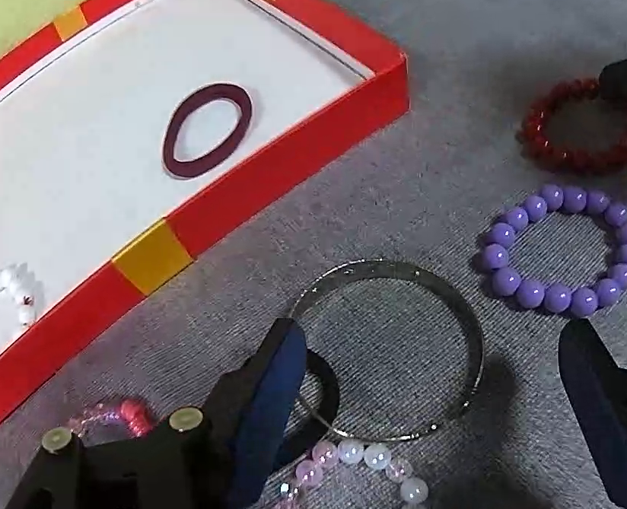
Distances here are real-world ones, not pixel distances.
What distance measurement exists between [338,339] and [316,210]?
0.056m

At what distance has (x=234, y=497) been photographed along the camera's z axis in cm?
7.3

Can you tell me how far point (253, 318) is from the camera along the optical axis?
16.6cm

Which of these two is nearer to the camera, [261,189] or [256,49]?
[261,189]

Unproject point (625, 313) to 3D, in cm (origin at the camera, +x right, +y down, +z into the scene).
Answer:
(10.6, 2.3, 13.4)

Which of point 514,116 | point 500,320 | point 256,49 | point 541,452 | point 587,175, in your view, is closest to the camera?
point 541,452

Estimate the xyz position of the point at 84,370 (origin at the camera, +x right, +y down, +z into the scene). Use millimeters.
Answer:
(-96, 48, 171)

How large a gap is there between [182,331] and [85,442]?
0.061m

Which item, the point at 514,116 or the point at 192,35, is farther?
the point at 192,35

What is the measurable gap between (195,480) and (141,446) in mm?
16

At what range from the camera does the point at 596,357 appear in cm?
8.7

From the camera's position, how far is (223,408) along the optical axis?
8.8 centimetres

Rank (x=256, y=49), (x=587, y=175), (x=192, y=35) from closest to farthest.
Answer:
(x=587, y=175)
(x=256, y=49)
(x=192, y=35)

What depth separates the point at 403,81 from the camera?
190 millimetres

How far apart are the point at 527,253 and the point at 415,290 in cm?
4.4

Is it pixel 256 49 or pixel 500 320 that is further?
pixel 256 49

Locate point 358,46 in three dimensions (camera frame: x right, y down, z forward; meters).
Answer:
(0.018, -0.099, 0.209)

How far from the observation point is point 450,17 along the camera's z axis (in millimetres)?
250

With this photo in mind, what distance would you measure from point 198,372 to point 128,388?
1.21 inches

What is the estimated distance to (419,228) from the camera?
0.561 feet

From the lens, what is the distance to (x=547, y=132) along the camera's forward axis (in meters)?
0.183

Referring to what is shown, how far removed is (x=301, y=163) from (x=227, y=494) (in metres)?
0.140

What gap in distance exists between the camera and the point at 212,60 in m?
0.253
